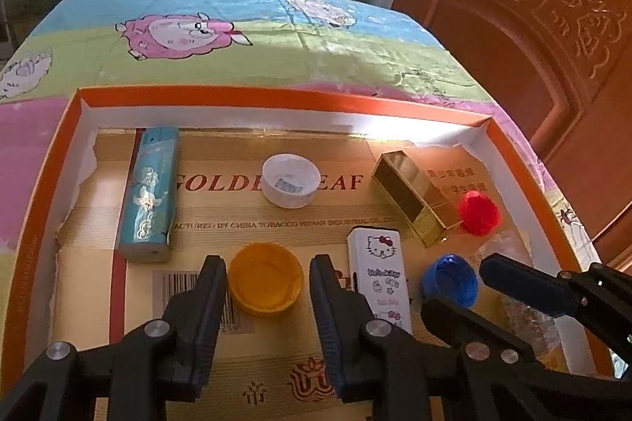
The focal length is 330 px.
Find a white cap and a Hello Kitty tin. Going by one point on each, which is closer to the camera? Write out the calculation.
White cap: at (291, 180), depth ≈ 17.1 cm
Hello Kitty tin: at (383, 277), depth ≈ 13.8 cm
Compare the depths: 13.8 < 17.1
Answer: Hello Kitty tin
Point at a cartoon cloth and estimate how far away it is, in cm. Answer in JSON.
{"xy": [176, 38], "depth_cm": 28.4}
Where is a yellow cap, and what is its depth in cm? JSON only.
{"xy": [266, 280], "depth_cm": 13.1}
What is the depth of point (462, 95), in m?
0.317
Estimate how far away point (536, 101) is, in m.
0.467
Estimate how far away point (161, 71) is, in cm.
24.4
